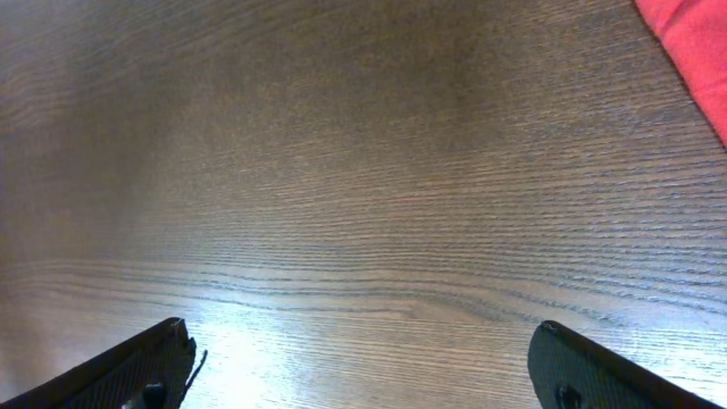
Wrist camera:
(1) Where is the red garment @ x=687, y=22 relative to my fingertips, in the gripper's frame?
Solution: right 4.7in, then up 3.0in, then forward 3.1in
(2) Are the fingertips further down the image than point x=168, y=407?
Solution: no
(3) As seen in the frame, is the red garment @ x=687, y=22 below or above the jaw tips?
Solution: above
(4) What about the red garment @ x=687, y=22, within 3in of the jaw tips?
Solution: no
